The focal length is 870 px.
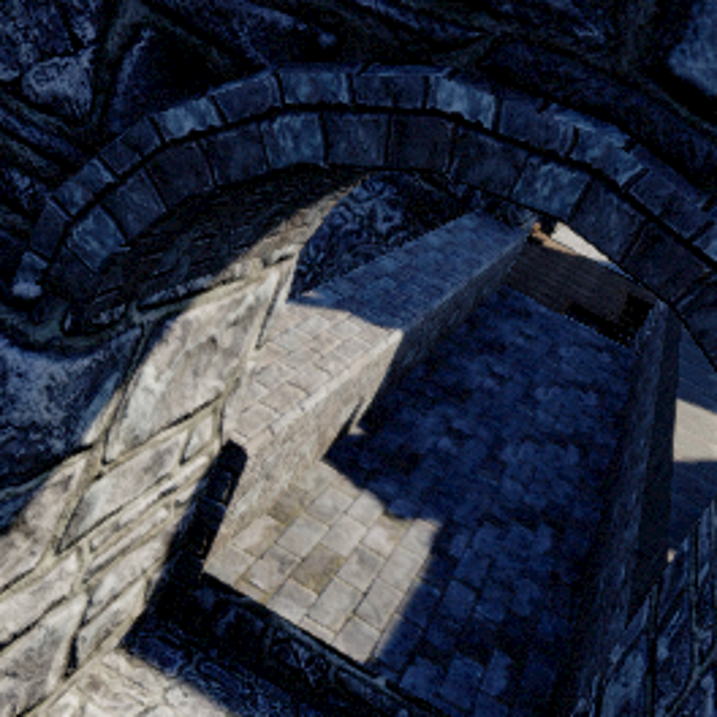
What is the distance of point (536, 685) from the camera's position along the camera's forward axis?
6384 millimetres

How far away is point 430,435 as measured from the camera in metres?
9.19

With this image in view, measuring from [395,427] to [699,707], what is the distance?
5811 millimetres

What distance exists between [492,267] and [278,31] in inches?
390

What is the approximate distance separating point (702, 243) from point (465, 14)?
1.00m

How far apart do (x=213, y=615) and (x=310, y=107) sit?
175 inches

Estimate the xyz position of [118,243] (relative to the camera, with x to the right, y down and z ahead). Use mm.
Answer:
(-823, -413, 3190)

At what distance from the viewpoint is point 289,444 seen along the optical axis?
6622mm

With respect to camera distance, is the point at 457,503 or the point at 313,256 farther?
the point at 313,256

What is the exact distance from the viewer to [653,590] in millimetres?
5014

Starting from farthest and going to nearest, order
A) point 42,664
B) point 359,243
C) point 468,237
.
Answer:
point 359,243 > point 468,237 > point 42,664

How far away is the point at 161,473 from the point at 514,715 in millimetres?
3034

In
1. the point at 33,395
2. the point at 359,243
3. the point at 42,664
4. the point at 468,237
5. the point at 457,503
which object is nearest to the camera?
the point at 33,395

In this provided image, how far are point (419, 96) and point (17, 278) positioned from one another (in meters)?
1.73

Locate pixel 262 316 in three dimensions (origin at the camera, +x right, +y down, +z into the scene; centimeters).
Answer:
(-53, -25, 520)

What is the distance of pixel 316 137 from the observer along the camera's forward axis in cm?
281

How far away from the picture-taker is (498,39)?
260cm

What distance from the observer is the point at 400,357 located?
9155mm

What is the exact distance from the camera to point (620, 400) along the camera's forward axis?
40.5 ft

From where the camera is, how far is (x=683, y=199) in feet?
8.01

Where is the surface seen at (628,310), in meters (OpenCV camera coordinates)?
(6.48, -1.15, 19.97)

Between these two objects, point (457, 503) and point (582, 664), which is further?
point (457, 503)

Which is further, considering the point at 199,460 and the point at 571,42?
the point at 199,460
